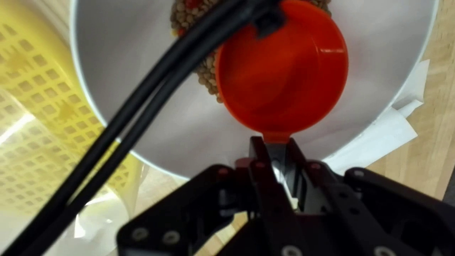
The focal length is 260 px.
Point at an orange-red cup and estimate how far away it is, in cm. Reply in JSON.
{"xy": [282, 71], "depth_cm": 18.4}
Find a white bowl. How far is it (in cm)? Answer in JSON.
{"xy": [194, 138], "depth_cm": 18.2}
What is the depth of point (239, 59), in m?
0.176
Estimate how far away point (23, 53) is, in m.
0.164
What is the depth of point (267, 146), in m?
0.157
